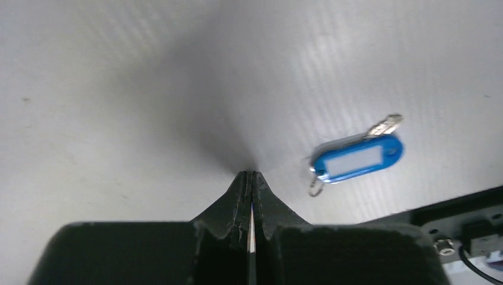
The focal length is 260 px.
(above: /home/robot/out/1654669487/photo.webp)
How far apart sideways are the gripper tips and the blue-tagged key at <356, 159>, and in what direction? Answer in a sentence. I'd say 5.5 centimetres right.
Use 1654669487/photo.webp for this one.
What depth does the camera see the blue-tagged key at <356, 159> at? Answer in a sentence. The camera is 13.6 centimetres from the blue-tagged key at <356, 159>.
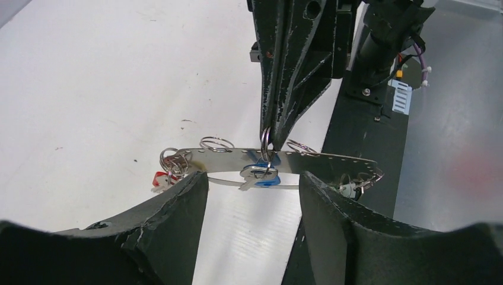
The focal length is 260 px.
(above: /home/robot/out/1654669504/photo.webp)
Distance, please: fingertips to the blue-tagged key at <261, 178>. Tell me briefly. My estimate: 3.6 centimetres.
